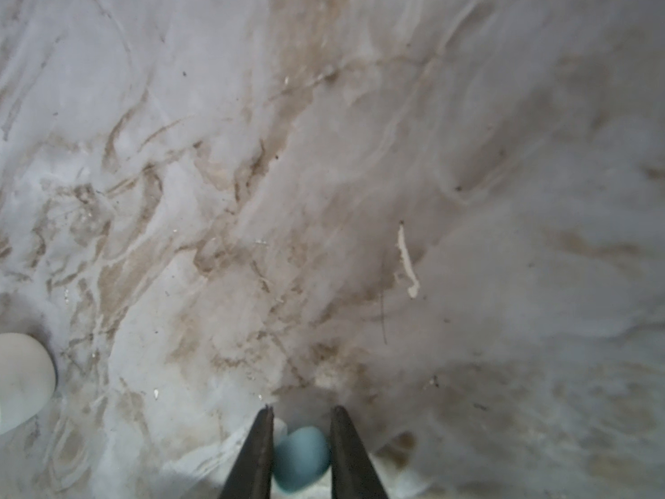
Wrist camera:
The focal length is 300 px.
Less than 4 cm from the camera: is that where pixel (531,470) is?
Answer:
Nope.
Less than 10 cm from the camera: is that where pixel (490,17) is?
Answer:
Yep.
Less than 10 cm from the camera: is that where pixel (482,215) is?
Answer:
Yep.
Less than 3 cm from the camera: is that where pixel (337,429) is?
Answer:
Nope.
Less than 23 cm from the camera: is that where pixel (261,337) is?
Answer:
Yep.
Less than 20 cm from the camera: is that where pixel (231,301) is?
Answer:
Yep.
